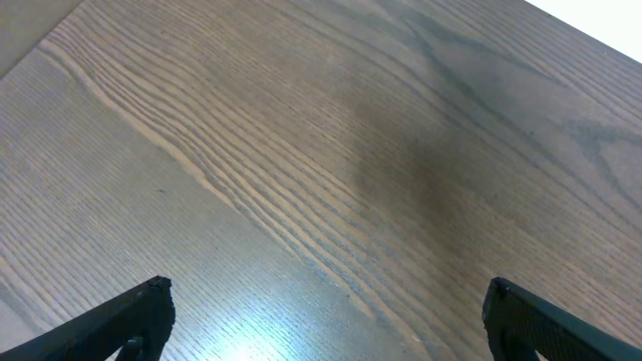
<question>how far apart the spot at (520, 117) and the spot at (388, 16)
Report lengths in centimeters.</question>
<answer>16.8 cm</answer>
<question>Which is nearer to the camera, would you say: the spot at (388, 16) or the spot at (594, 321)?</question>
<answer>The spot at (594, 321)</answer>
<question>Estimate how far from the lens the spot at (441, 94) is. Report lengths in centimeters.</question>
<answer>32.1 cm</answer>
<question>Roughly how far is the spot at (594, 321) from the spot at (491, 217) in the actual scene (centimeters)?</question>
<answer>11.6 cm</answer>
